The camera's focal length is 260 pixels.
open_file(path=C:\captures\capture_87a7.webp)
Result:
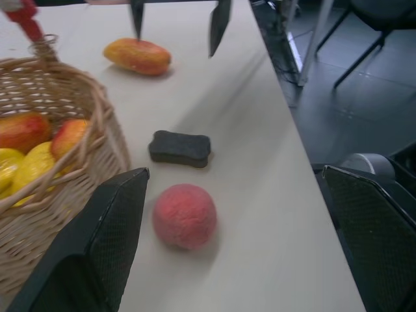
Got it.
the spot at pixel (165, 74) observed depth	420 millimetres.
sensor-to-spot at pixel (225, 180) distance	280 millimetres.
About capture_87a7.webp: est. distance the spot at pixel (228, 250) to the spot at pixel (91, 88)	184 millimetres.
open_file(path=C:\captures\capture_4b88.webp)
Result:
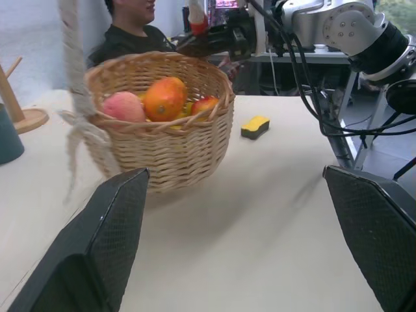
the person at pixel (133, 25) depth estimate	922 millimetres.
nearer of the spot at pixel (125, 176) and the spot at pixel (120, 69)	The spot at pixel (125, 176).
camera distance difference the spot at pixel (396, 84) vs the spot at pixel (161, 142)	84 millimetres.
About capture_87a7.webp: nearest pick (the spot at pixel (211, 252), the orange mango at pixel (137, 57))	The spot at pixel (211, 252).
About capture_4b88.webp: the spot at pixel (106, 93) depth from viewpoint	356 millimetres.
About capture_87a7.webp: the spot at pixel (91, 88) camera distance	214 millimetres.
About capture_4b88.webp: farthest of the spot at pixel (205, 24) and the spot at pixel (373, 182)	The spot at pixel (205, 24).
